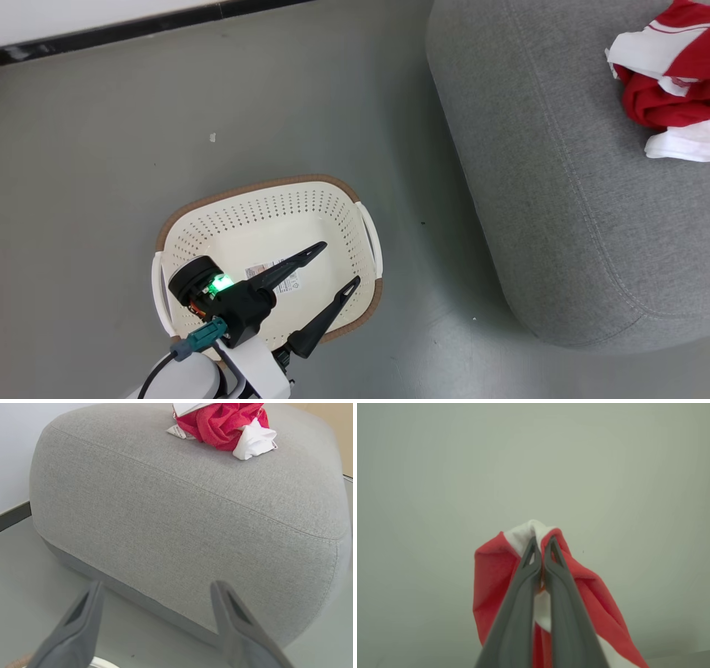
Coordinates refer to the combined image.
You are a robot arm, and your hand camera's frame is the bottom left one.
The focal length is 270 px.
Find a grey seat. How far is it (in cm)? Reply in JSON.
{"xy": [190, 503], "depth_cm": 36.3}
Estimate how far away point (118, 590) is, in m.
0.530
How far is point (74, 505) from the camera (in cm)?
43.7
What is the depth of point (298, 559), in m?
0.337
